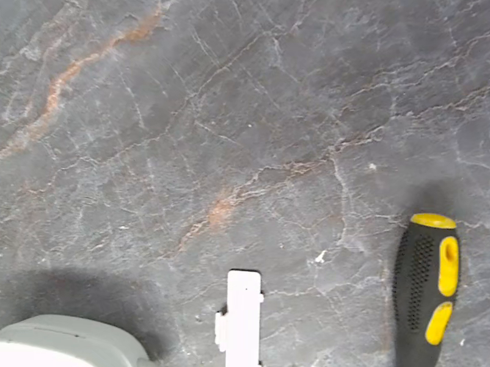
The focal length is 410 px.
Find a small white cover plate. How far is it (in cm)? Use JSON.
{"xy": [243, 330], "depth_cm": 21.0}
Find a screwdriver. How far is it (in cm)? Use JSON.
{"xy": [420, 323], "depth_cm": 17.4}
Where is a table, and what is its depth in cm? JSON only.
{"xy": [232, 32], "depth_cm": 21.0}
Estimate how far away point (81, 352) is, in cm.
19.4
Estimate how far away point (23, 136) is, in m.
0.236
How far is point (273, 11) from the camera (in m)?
0.205
